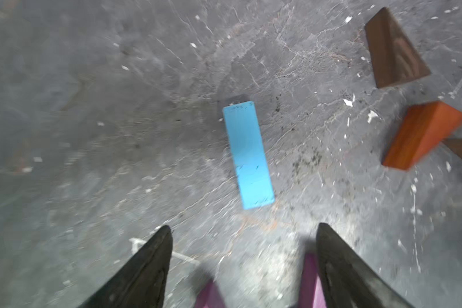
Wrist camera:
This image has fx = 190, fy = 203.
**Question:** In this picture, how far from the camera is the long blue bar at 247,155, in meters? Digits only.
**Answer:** 0.170

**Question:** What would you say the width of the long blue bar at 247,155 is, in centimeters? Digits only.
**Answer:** 2.9

